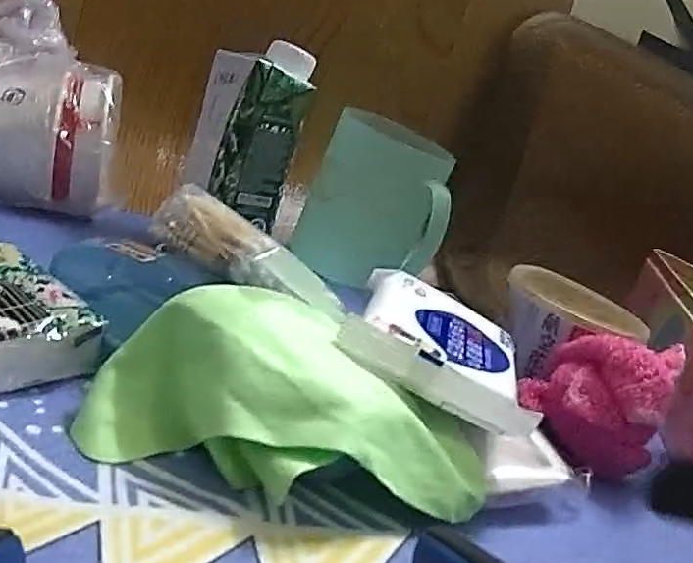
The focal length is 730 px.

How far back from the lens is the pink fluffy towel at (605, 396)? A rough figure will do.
0.30 m

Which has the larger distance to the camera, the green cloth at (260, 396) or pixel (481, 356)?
pixel (481, 356)

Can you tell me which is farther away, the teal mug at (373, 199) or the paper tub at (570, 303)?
the teal mug

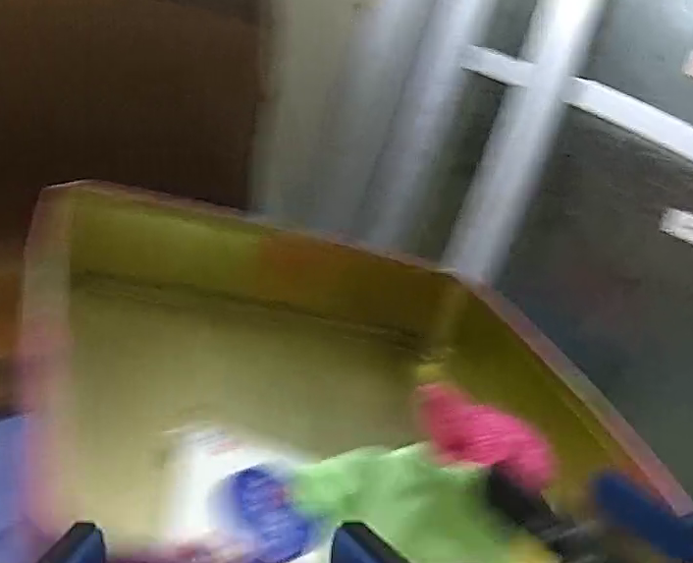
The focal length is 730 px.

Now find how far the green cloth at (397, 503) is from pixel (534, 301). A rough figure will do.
0.33 m

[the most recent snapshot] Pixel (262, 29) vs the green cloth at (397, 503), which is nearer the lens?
the green cloth at (397, 503)

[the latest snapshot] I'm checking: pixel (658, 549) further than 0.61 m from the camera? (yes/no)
no

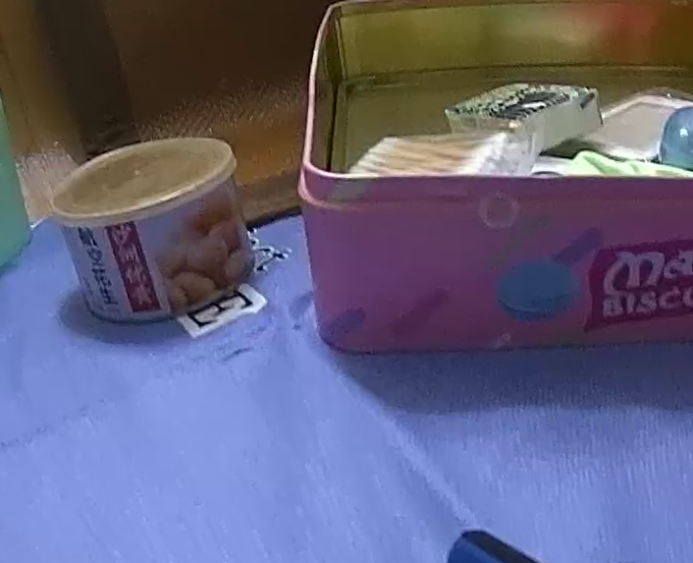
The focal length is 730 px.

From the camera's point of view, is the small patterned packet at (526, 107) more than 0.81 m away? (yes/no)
no

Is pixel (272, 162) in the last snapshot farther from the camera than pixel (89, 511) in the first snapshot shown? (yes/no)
yes

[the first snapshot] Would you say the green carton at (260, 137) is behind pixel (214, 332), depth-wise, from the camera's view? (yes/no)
yes

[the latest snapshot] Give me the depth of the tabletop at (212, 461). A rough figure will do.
0.23 m

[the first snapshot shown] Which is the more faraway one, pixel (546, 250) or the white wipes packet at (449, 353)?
pixel (546, 250)

